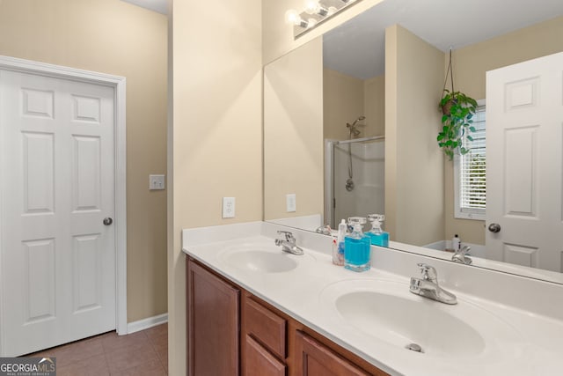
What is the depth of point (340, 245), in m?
1.200
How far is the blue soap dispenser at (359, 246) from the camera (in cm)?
112.2
